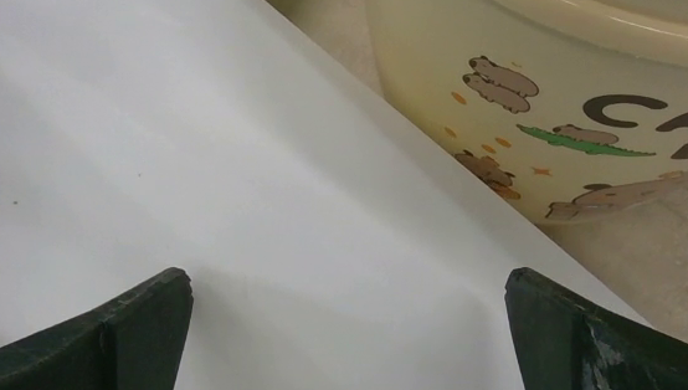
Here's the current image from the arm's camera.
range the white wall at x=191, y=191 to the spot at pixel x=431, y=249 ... 0.070 m
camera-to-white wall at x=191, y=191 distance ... 0.152 m
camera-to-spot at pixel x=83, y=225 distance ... 0.152 m
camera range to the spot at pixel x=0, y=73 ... 0.155 m
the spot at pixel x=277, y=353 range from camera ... 0.148 m
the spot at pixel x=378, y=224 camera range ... 0.154 m
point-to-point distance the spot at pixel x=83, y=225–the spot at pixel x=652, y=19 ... 0.152 m
